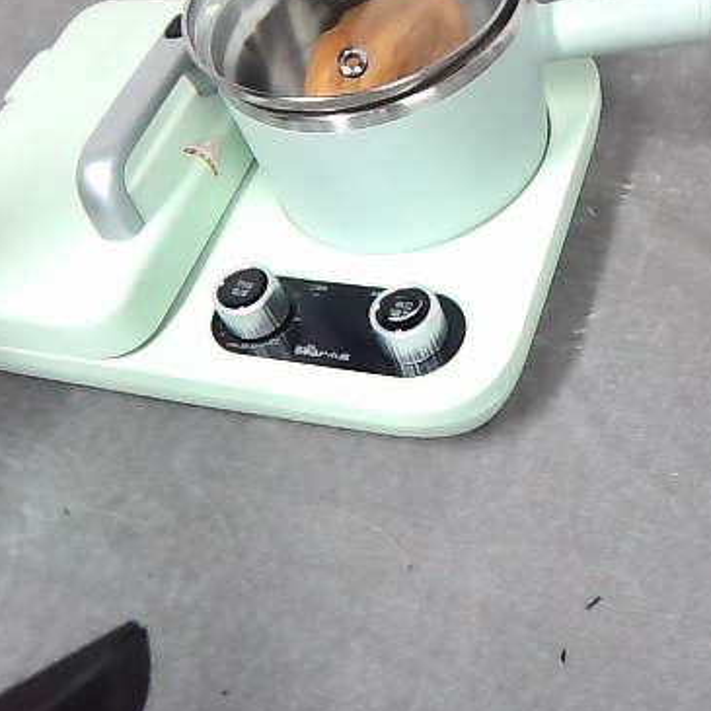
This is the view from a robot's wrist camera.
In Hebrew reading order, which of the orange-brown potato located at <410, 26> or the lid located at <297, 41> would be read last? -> the lid
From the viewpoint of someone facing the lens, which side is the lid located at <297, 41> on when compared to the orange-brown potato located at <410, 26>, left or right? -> right
